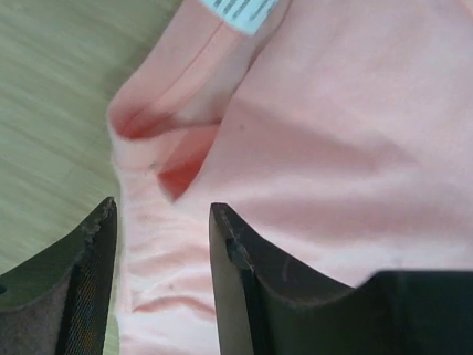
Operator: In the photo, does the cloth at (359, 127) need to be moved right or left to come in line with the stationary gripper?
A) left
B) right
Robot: A)
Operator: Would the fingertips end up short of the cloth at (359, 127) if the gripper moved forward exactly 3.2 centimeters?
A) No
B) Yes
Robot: B)
